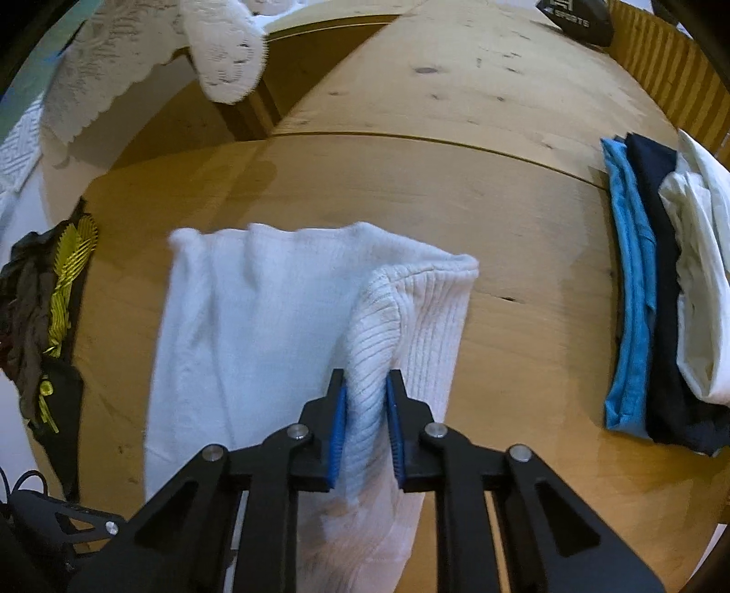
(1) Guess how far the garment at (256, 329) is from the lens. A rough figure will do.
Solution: Around 14cm
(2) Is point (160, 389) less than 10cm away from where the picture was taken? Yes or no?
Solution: No
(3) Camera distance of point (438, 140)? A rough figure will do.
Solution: Around 20cm
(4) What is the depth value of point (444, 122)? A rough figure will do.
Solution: Around 21cm
